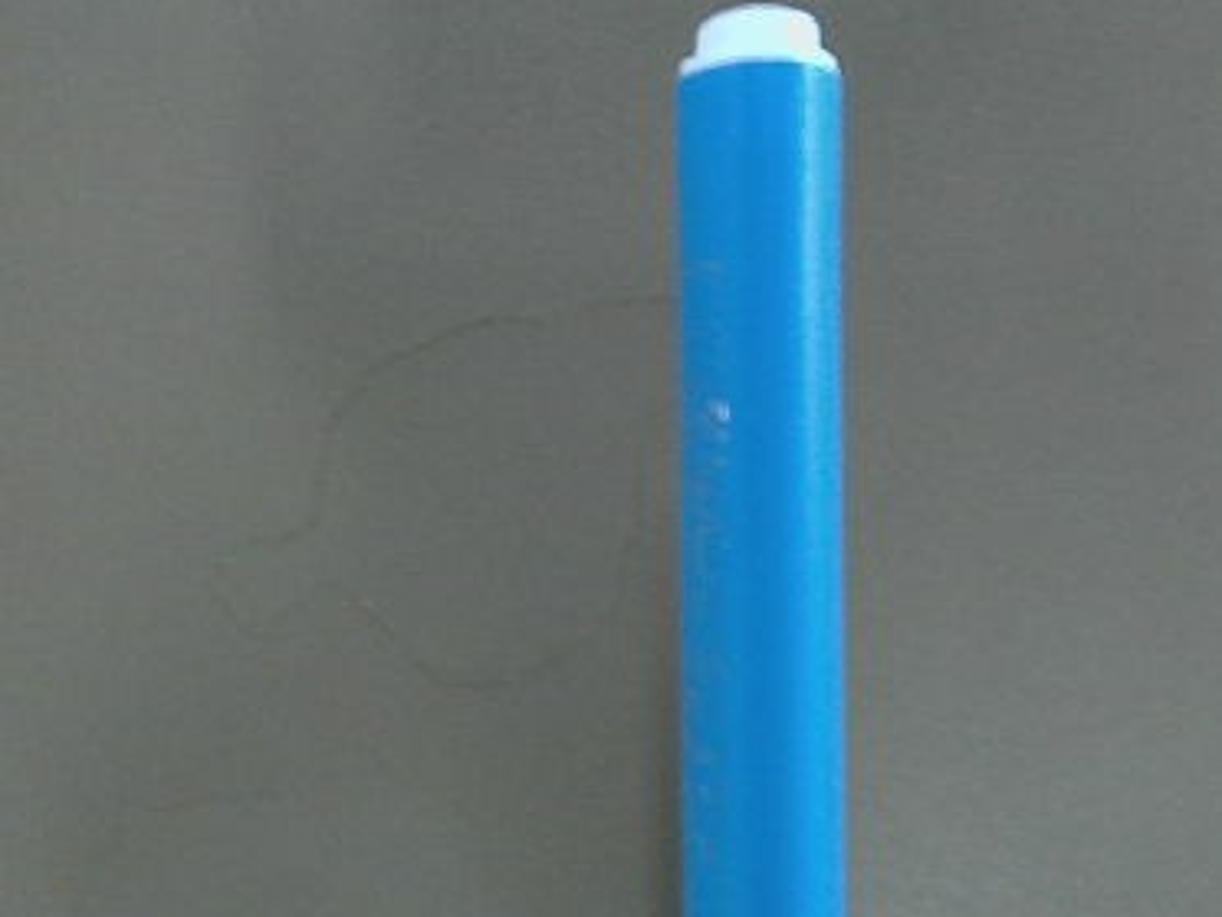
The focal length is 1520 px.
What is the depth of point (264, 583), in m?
0.290
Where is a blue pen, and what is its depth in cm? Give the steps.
Location: (757, 80)
Opposite edges: (684, 606), (842, 606)
Span in the image = 842 - 684 = 158 px
True span ≈ 1.4 cm
Depth = focal length × true span / span in the image = 1520 × 1.4 / 158 = 13.5 cm
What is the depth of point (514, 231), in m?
0.284
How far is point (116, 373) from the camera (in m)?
0.289
